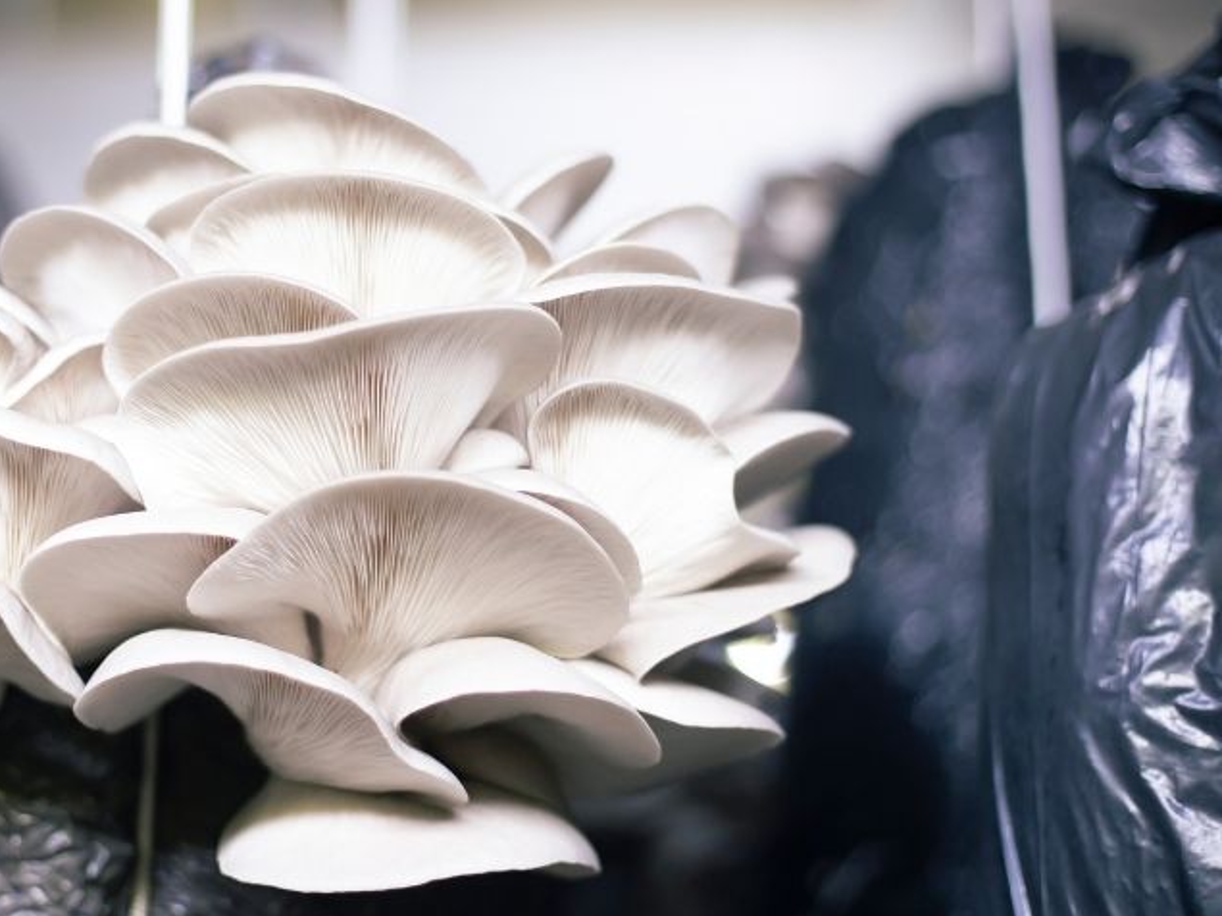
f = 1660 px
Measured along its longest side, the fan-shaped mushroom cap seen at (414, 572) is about 9 cm.
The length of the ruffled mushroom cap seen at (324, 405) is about 10 cm.
